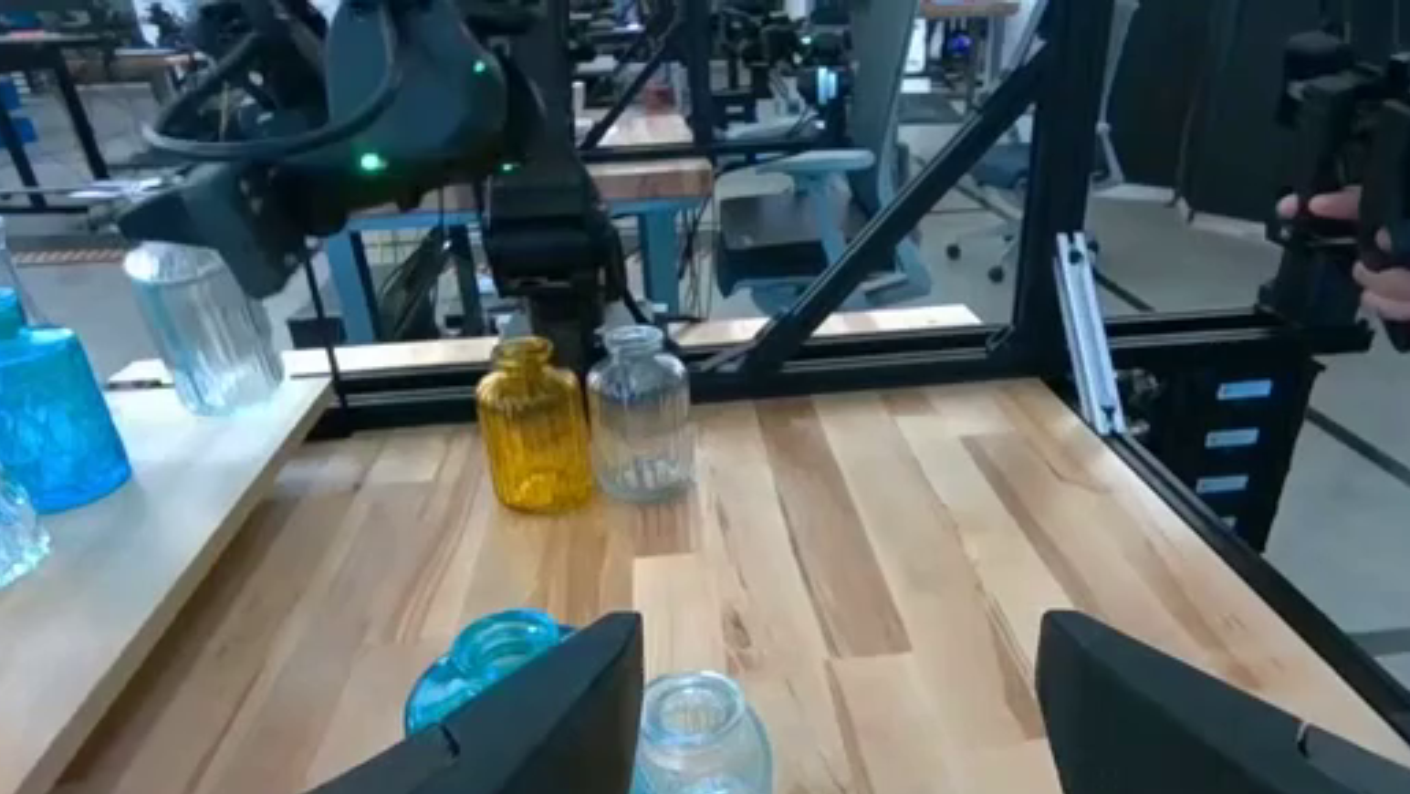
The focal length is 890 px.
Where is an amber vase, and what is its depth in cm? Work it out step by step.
Pixel: (527, 395)
Opposite edges: (518, 341), (548, 511)
Span in the image = √((548 - 518)² + (511 - 341)²) = 173 px
True span ≈ 10.3 cm
Distance from the camera = focal length · true span / span in the image = 890 · 10.3 / 173 = 53.0 cm
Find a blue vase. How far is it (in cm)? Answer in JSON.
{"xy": [15, 381], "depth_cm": 44.1}
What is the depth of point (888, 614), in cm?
44.6
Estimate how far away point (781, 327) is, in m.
0.662
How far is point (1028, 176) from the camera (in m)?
0.640
